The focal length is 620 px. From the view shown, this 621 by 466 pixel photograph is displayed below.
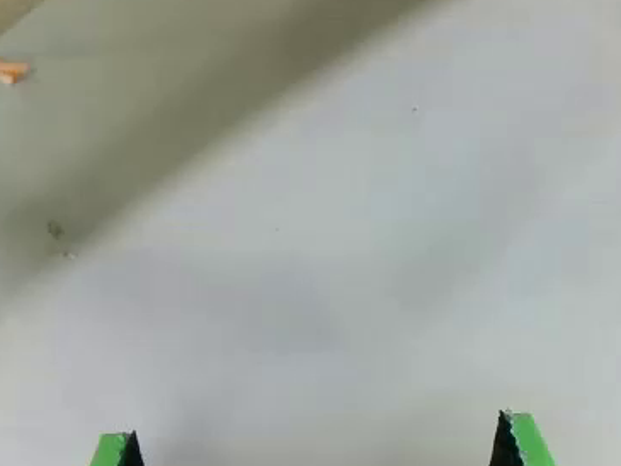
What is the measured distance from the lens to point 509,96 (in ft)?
0.78

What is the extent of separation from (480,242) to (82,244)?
0.16m

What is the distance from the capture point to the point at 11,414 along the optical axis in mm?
244

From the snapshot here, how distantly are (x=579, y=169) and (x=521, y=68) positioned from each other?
48mm

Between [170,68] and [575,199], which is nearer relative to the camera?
[575,199]

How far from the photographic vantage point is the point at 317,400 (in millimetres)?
230

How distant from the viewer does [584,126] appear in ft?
0.77

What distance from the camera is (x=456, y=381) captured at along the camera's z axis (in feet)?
0.74

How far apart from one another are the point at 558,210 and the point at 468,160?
41mm

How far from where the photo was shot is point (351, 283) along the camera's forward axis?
235 mm

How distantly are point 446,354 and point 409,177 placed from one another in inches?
2.74

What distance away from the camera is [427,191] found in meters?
0.24

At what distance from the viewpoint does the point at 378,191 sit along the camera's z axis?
0.784ft

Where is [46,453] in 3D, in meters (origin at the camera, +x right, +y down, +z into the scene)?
(-0.115, 0.094, 0.239)

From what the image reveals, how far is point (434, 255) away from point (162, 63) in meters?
0.14

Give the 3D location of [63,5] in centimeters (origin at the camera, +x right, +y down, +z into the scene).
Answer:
(-11.9, -11.2, 27.1)

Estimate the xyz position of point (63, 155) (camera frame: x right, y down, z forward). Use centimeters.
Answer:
(-10.9, -3.6, 25.8)

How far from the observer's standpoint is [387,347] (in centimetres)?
23.0

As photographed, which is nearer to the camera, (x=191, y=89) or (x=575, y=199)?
(x=575, y=199)

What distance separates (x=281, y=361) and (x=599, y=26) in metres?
0.20

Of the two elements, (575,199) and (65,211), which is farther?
(65,211)
